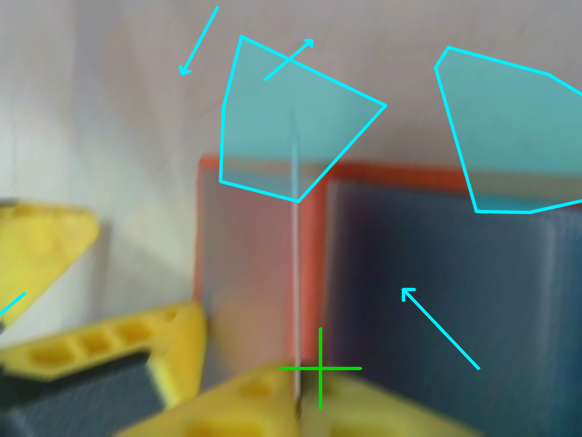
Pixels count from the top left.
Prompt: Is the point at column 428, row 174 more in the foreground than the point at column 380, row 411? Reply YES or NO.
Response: NO

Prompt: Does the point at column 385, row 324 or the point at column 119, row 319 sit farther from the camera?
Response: point at column 119, row 319

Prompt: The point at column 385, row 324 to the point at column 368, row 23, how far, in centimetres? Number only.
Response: 7.2

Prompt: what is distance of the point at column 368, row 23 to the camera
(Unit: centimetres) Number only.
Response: 12.3

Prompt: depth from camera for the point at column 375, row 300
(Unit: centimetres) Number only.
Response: 10.6

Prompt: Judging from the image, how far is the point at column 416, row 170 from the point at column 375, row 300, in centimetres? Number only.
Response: 3.1

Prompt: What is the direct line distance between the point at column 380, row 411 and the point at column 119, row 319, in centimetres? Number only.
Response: 10.4

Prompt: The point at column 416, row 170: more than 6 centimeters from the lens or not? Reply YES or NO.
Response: YES

